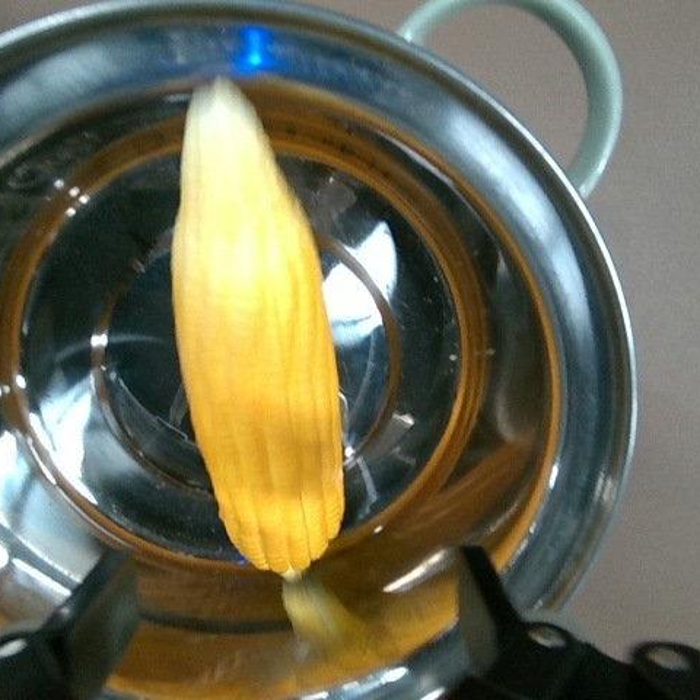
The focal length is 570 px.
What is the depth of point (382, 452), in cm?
27.2
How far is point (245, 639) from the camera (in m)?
0.21
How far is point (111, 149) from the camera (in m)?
0.19
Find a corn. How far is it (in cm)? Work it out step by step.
Position in the image: (255, 350)
Opposite edges: (178, 341), (326, 316)
Size in the image = √((326 − 178)² + (341 − 316)²) = 150 px
Real size ≈ 4.6 cm
Depth = focal length × real size ÷ size in the image = 570 × 4.6 ÷ 150 = 17.5 cm
